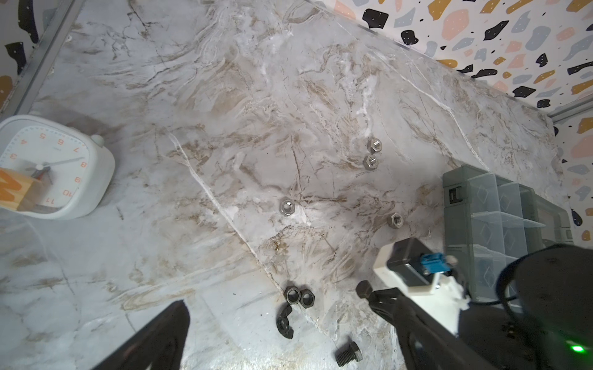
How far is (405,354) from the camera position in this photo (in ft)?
0.280

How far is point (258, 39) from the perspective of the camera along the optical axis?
14.59 inches

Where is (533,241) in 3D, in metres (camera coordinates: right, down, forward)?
(0.484, 0.086, 0.418)

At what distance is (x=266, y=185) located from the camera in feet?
1.047

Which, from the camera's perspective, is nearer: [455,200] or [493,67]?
[455,200]

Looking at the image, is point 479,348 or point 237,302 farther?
point 237,302

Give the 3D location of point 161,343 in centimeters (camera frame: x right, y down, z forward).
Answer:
(-4.8, 5.0, 7.6)

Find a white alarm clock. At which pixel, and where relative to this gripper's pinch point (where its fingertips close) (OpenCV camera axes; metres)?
(64, 179), offset (-0.243, -0.067, 0.128)

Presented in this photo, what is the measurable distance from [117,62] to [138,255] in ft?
0.833

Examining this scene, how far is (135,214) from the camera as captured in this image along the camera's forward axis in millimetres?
263

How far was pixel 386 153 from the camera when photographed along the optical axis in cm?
40.4

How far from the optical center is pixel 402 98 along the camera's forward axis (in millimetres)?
448

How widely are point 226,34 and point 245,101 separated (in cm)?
12.0

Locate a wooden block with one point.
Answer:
(15, 192)

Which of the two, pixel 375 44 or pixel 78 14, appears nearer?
pixel 78 14

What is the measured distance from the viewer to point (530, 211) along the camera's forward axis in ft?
1.416

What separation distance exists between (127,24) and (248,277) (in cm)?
38.9

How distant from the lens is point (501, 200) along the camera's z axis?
1.413 feet

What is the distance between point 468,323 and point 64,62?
1.794ft
